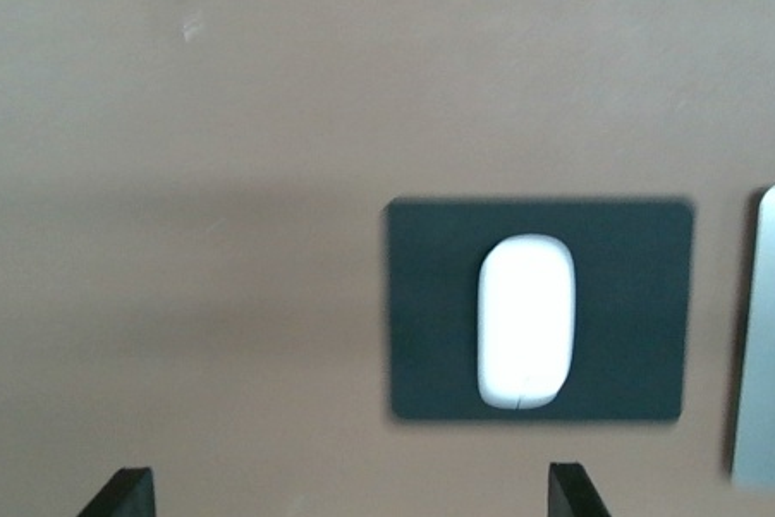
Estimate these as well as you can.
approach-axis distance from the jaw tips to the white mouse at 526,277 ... 27.7 cm
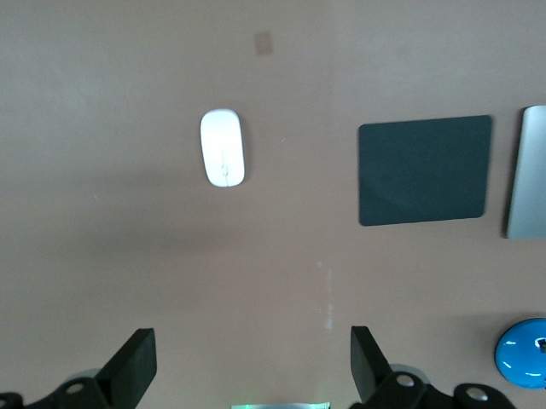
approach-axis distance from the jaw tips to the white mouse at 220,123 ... 33.6 cm
